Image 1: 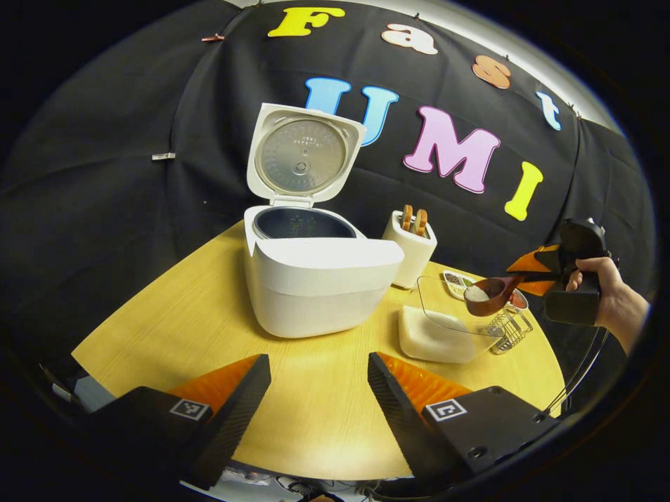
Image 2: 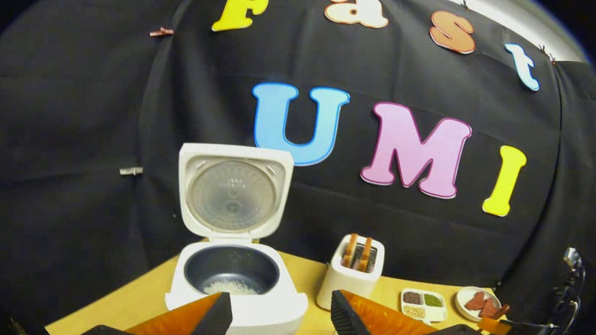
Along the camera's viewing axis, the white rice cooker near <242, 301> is 269 mm out.
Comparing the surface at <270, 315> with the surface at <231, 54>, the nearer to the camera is the surface at <270, 315>.
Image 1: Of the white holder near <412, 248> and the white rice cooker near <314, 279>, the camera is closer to the white rice cooker.
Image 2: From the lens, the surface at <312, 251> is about 756 mm away.
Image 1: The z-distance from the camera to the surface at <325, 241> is 299 mm.
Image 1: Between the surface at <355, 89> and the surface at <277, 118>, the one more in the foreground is the surface at <277, 118>.
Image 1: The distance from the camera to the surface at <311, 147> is 433 mm.
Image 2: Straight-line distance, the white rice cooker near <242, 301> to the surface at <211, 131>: 684 mm.
